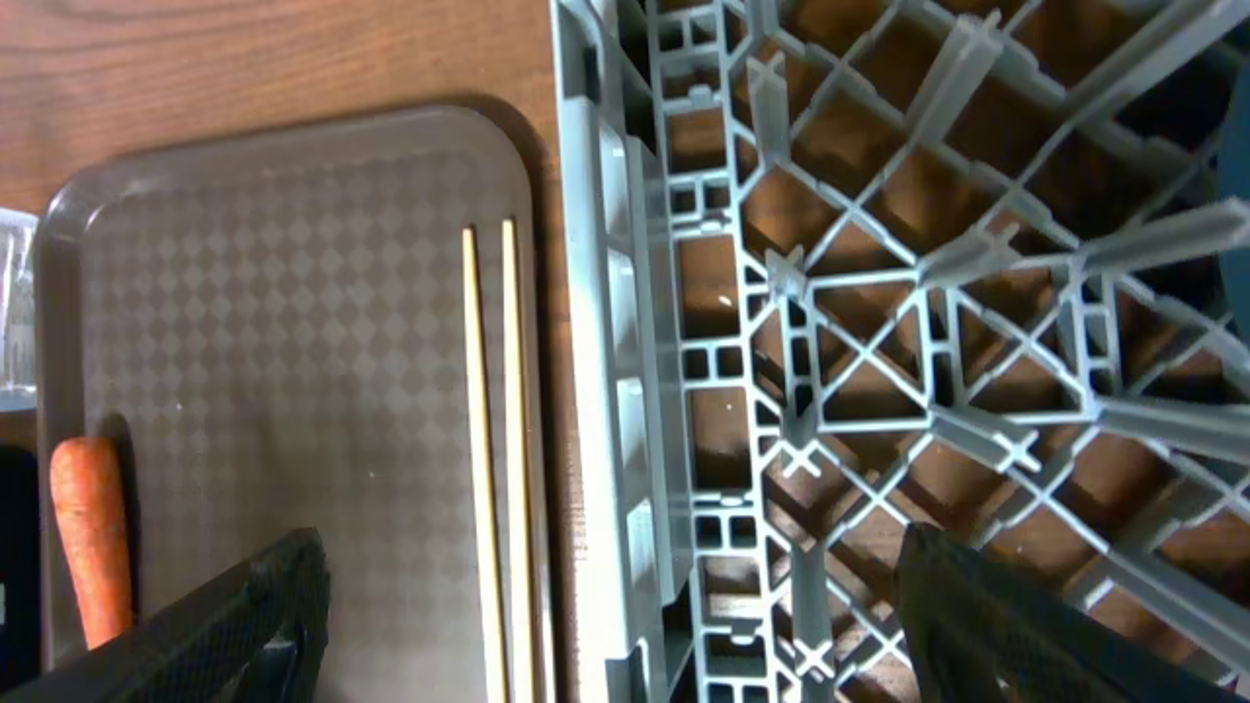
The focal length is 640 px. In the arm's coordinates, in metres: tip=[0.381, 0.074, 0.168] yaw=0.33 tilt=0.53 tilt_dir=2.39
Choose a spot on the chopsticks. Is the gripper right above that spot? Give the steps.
Chopsticks: pixel (518, 450)
Going straight down, the gripper lands at: (730, 447)
Error right in the picture ~ -0.094 m
Error up in the picture ~ -0.005 m
Picture right, in the arm's axes = (cos(yaw), sin(yaw)) = (cos(0.33), sin(0.33)) = (0.946, 0.324)
Picture up, in the arm's axes = (-sin(yaw), cos(yaw)) = (-0.324, 0.946)
Move = error right * picture right + error up * picture up = -0.094 * (0.946, 0.324) + (-0.005) * (-0.324, 0.946) = (-0.087, -0.035) m
Target = tip + move = (0.381, 0.074) + (-0.087, -0.035) = (0.294, 0.039) m
Length of the move = sqrt((-0.087)**2 + (-0.035)**2) = 0.094 m
Lined up (within 0.02 m)? 0.094 >= 0.02, so no
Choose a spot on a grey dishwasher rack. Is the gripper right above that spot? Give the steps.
Grey dishwasher rack: pixel (881, 293)
Going straight down, the gripper lands at: (730, 447)
Error right in the picture ~ 0.057 m
Error up in the picture ~ 0.061 m
Picture right, in the arm's axes = (cos(yaw), sin(yaw)) = (cos(0.33), sin(0.33)) = (0.946, 0.324)
Picture up, in the arm's axes = (-sin(yaw), cos(yaw)) = (-0.324, 0.946)
Move = error right * picture right + error up * picture up = 0.057 * (0.946, 0.324) + 0.061 * (-0.324, 0.946) = (0.034, 0.076) m
Target = tip + move = (0.381, 0.074) + (0.034, 0.076) = (0.415, 0.150) m
Length of the move = sqrt(0.034**2 + 0.076**2) = 0.083 m
Lined up (within 0.02 m)? 0.083 >= 0.02, so no
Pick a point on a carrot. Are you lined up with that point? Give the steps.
Carrot: pixel (88, 537)
Going straight down, the gripper lands at: (730, 447)
Error right in the picture ~ -0.330 m
Error up in the picture ~ -0.059 m
Picture right, in the arm's axes = (cos(yaw), sin(yaw)) = (cos(0.33), sin(0.33)) = (0.946, 0.324)
Picture up, in the arm's axes = (-sin(yaw), cos(yaw)) = (-0.324, 0.946)
Move = error right * picture right + error up * picture up = -0.330 * (0.946, 0.324) + (-0.059) * (-0.324, 0.946) = (-0.293, -0.163) m
Target = tip + move = (0.381, 0.074) + (-0.293, -0.163) = (0.088, -0.089) m
Length of the move = sqrt((-0.293)**2 + (-0.163)**2) = 0.335 m
Lined up (within 0.02 m)? 0.335 >= 0.02, so no
